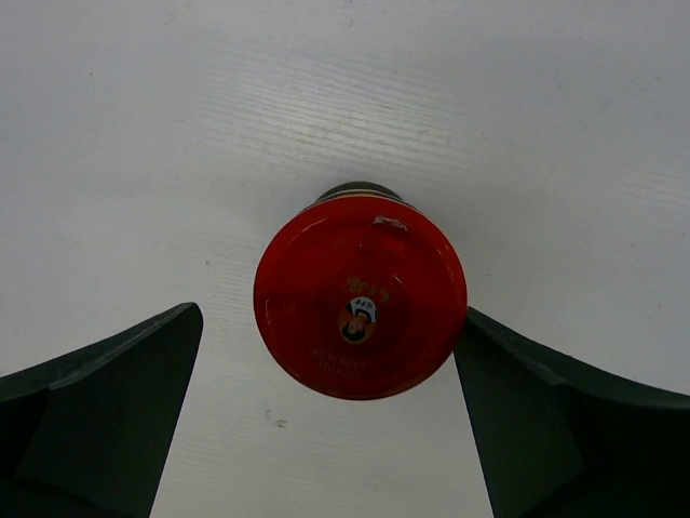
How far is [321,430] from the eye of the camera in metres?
0.286

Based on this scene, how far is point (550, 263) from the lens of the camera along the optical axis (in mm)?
259

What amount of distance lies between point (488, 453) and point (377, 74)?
203mm

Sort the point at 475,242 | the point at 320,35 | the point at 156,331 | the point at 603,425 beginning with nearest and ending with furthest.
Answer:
the point at 603,425 < the point at 156,331 < the point at 320,35 < the point at 475,242

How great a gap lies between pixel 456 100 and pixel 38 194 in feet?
0.848

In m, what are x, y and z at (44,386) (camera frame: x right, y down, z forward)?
(-0.053, 0.022, 0.072)

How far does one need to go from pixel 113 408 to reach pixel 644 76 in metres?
0.295

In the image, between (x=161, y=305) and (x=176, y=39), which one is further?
(x=161, y=305)

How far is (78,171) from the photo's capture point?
25.3cm

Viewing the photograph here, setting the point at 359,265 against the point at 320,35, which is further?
the point at 320,35

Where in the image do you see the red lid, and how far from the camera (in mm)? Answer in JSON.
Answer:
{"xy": [360, 297], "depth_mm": 126}

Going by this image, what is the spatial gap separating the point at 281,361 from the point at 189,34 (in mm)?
202

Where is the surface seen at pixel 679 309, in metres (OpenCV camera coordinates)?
(0.210, 0.032, 0.264)

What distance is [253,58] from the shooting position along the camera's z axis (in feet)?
0.784

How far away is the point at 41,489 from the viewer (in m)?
0.069

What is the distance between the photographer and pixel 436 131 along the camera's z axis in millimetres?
245

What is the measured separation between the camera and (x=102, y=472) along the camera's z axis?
0.085 m

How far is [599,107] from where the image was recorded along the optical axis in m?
0.241
